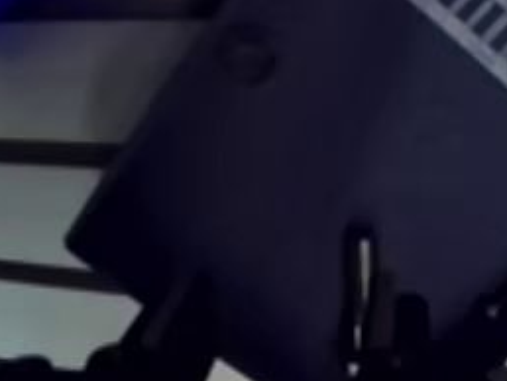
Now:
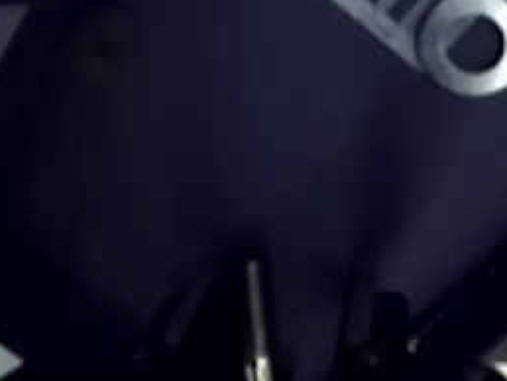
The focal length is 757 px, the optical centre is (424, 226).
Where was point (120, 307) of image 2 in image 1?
[247, 277]
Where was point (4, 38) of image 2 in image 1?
[158, 48]
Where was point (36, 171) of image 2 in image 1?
[182, 161]
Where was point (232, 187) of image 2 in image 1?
[355, 179]
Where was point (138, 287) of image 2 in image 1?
[265, 260]
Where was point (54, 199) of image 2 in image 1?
[196, 185]
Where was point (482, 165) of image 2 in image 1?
out of view
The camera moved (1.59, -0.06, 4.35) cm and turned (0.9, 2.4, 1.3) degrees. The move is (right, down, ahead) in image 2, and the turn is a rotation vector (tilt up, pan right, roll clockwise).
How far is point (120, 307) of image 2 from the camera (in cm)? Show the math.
Match in image 1: (247, 277)
Lens distortion: too large to triangulate
Depth by eye ≈ 19.4 cm
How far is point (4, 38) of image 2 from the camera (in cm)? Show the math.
Match in image 1: (158, 48)
Lens distortion: too large to triangulate
Depth by eye ≈ 16.3 cm
